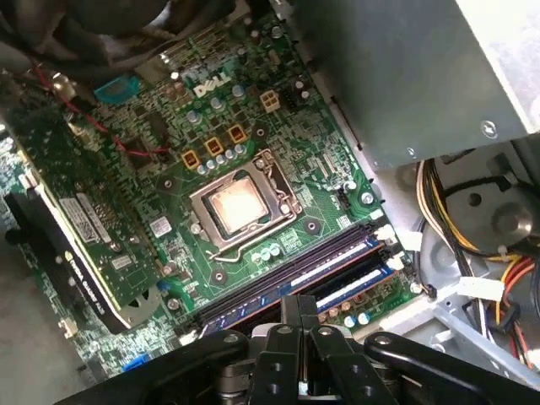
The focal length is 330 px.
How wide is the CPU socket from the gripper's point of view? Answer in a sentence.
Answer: The CPU socket measures 5.1 centimetres across.
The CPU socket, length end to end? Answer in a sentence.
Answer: Tip to tip, the CPU socket measures about 7.2 centimetres.
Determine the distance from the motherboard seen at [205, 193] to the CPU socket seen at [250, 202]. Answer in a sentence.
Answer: The distance of the motherboard seen at [205, 193] from the CPU socket seen at [250, 202] is about 3.2 centimetres.
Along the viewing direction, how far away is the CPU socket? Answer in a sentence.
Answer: In this image, the depth of the CPU socket is roughly 23.1 centimetres.
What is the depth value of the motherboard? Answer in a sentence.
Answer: The motherboard appears at a camera distance of 23.2 centimetres.
